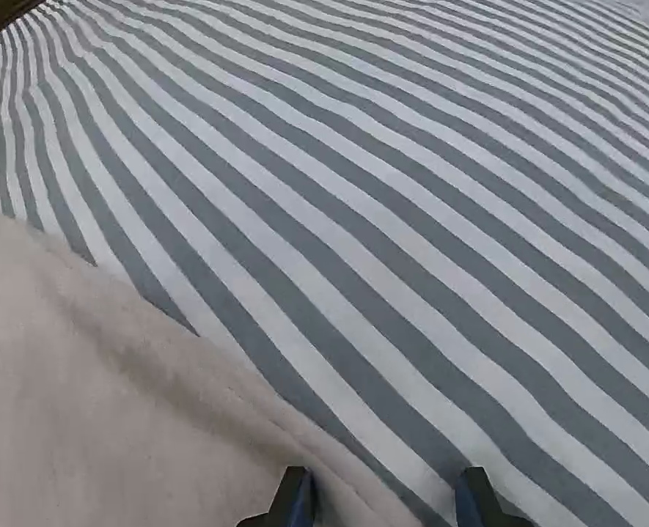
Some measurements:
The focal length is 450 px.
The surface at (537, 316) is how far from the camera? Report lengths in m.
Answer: 0.148 metres.
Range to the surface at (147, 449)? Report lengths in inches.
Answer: 5.5 inches.
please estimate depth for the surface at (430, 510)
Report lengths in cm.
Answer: 11.5 centimetres.
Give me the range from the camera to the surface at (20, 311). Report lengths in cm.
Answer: 18.4 centimetres.
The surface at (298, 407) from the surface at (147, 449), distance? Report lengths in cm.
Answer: 5.7 centimetres.
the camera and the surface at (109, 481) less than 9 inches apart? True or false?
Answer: True.
